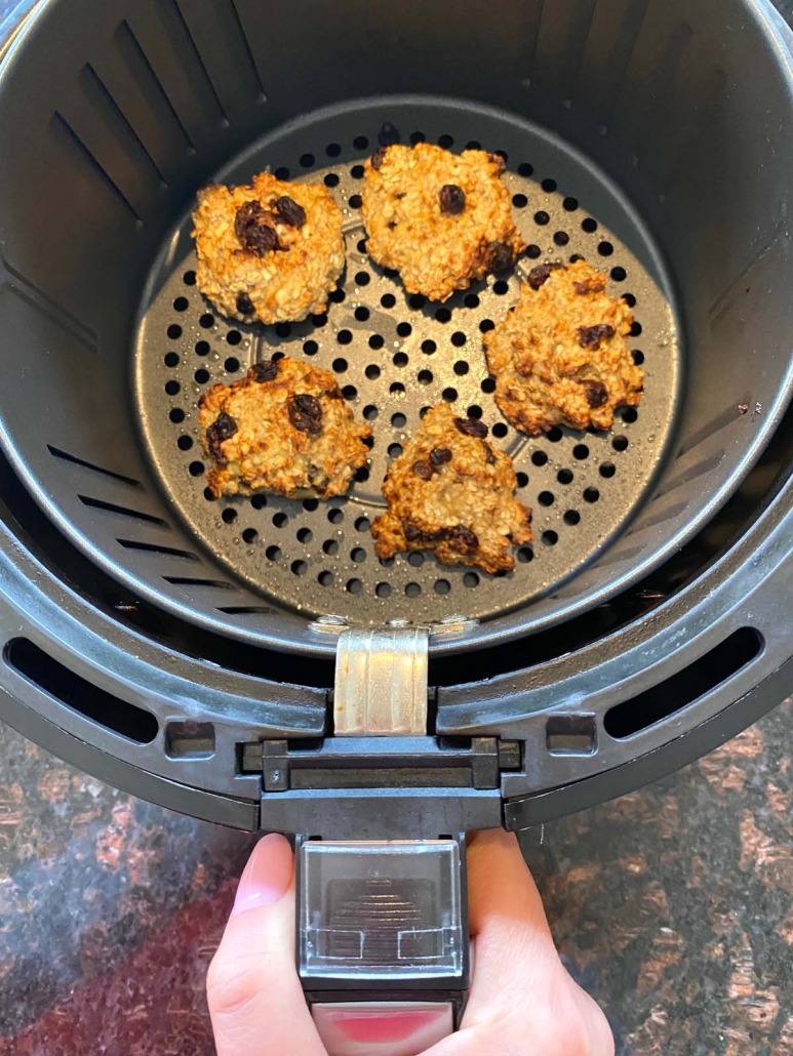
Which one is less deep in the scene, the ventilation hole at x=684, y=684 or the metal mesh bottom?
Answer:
ventilation hole
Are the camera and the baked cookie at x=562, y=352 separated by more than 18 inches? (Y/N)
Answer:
N
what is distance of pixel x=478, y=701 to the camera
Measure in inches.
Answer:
10.1
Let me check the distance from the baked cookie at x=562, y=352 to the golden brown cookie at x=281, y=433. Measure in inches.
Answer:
4.0
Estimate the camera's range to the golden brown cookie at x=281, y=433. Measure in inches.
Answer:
13.5
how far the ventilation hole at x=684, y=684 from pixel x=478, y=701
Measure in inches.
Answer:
2.2
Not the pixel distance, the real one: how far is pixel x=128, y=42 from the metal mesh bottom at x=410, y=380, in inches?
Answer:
5.7
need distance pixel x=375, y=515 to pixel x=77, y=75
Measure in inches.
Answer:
6.8
